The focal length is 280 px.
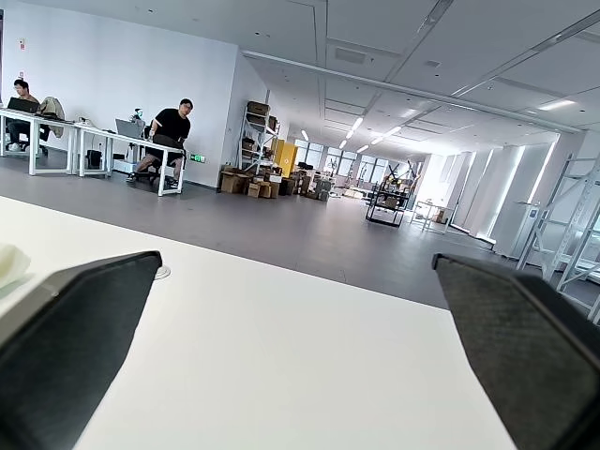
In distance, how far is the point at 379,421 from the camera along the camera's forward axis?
233 mm

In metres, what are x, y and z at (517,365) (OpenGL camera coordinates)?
(0.047, -0.027, -0.061)

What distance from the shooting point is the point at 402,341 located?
0.365 metres

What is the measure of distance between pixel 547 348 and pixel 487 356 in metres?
0.020

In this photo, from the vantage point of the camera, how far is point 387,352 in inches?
13.11

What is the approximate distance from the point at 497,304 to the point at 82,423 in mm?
98

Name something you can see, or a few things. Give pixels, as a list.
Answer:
- shirt [11, 264]

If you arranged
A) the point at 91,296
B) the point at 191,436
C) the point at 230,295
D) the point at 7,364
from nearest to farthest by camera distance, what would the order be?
the point at 7,364, the point at 91,296, the point at 191,436, the point at 230,295

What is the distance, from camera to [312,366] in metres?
0.280

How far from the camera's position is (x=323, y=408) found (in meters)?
0.234

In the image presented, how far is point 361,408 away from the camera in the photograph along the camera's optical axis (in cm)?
24.3

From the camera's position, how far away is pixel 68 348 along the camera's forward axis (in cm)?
5.8

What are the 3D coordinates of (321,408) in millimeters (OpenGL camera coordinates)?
(18, -137, -233)

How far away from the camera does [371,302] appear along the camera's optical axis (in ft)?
1.515

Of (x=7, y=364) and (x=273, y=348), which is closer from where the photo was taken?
(x=7, y=364)

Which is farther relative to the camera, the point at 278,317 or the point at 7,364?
the point at 278,317

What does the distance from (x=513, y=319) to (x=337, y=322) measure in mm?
322

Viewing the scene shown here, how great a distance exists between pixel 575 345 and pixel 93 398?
0.324ft
